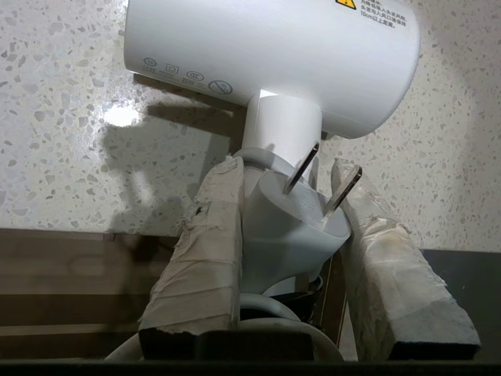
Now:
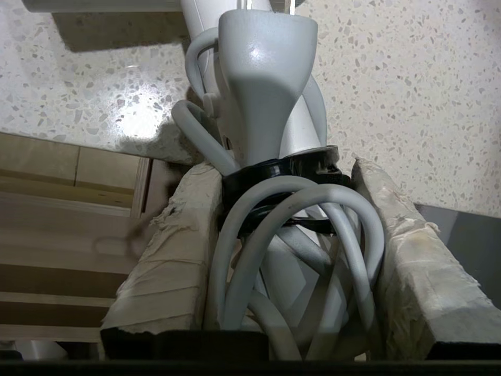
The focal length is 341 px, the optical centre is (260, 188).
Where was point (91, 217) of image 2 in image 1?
[64, 240]
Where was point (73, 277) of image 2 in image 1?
[50, 302]
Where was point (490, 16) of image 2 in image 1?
[447, 50]
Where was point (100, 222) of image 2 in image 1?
[75, 244]
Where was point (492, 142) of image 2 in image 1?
[456, 177]
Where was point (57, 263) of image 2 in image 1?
[32, 289]
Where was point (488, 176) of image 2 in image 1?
[453, 211]
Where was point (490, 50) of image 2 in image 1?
[450, 84]
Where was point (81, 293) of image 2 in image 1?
[58, 319]
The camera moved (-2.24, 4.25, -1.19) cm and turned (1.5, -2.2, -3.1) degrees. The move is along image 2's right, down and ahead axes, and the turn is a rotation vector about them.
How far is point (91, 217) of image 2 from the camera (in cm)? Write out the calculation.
Same point in image 1: (64, 240)
Lens distortion: small
Without the rotation = (64, 240) rotated by (-1.5, 2.2, 3.1) degrees = (78, 238)
Disparity in y = 238 - 217 = 21 px
Pixels from centre = 238 - 188 = 50 px
Depth = (focal length * move down - pixels from centre * move ahead) / disparity = (341 * 4.25 - 50 * (-1.19)) / 21 = (1449.25 - (-59.5)) / 21 = 1508.75 / 21 = 71.8 cm
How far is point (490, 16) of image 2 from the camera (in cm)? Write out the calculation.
Same point in image 1: (447, 50)
Lens distortion: small
Without the rotation = (447, 50) rotated by (-1.5, 2.2, 3.1) degrees = (470, 68)
Disparity in y = 68 - 16 = 52 px
Pixels from centre = 68 - 188 = -120 px
Depth = (focal length * move down - pixels from centre * move ahead) / disparity = (341 * 4.25 - (-120) * (-1.19)) / 52 = (1449.25 - 142.8) / 52 = 1306.45 / 52 = 25.1 cm
